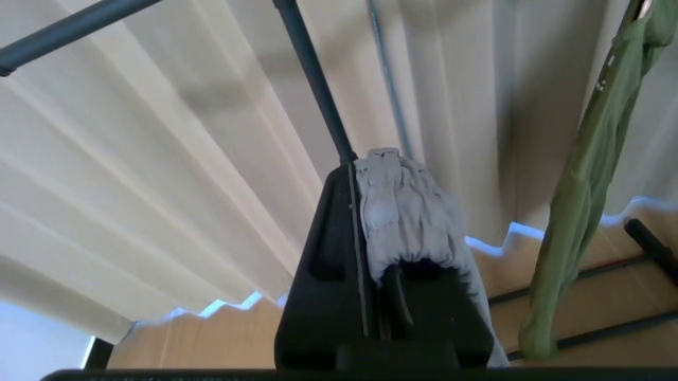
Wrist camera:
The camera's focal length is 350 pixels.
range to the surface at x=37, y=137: 70 cm
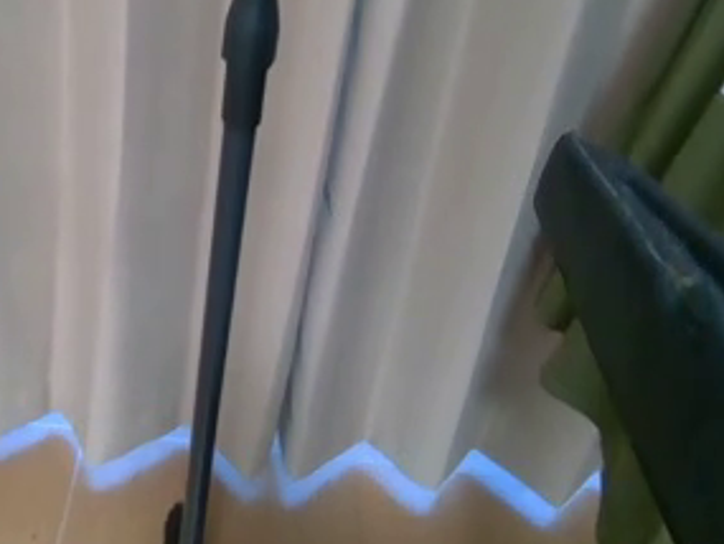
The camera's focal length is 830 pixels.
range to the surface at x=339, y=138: 81 cm
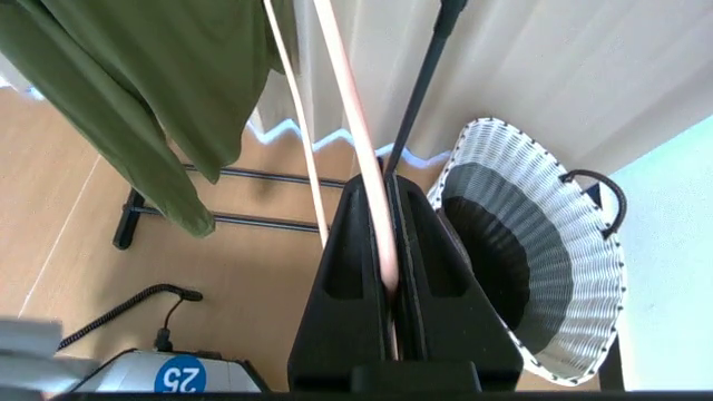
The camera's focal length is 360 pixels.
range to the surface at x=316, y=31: 78 cm
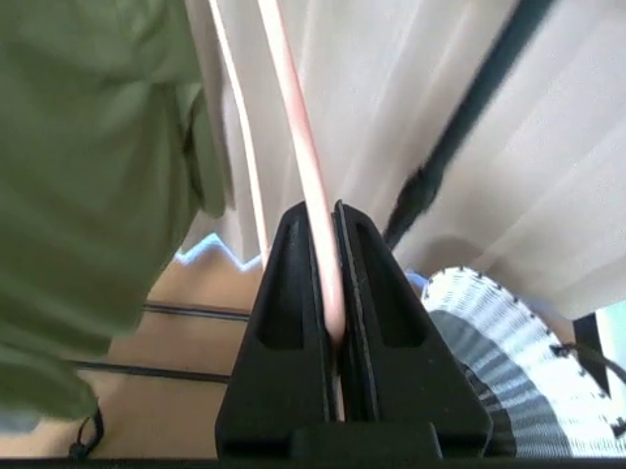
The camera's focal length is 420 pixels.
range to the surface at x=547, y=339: 73 cm
